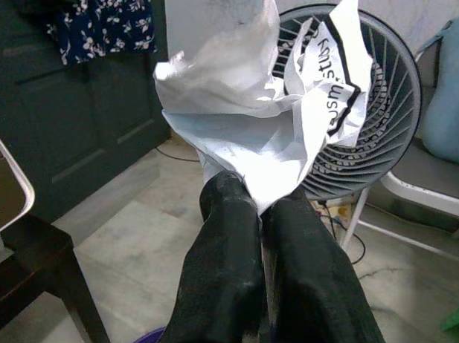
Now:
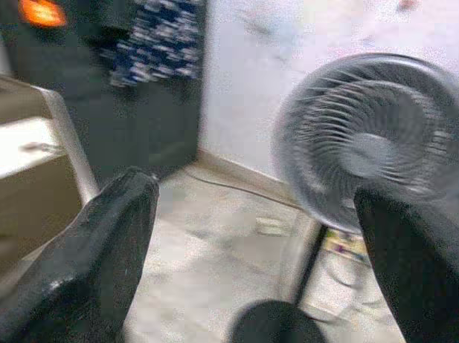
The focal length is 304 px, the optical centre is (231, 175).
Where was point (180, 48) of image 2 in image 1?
[137, 20]
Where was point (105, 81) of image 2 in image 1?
[57, 61]
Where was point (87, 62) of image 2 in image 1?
[32, 41]
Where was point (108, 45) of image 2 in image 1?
[54, 21]
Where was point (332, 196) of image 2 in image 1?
hidden
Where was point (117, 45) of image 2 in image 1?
[65, 20]
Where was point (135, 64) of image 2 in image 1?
[88, 40]
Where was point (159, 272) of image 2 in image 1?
[135, 254]
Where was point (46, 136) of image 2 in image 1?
out of view
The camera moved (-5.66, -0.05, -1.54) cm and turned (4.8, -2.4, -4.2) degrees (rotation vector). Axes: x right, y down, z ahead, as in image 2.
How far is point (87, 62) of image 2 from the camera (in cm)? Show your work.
Match in image 1: (32, 41)
Lens distortion: small
Corrected for the turn = (32, 41) rotated by (-4.8, 2.4, 4.2) degrees = (65, 61)
Shift in x = 65 − 87 = -22 px
Pixels from centre = 65 − 231 = -166 px
Depth = (focal length × move right − pixels from centre × move ahead) ÷ shift = (304 × (-5.66) − (-166) × (-1.54)) ÷ (-22) = (-1720.64 − 255.64) ÷ (-22) = -1976.28 ÷ (-22) = 89.8 cm
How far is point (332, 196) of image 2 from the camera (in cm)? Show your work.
Match in image 1: hidden, so can't triangulate
Depth by eye ≈ 46.9 cm
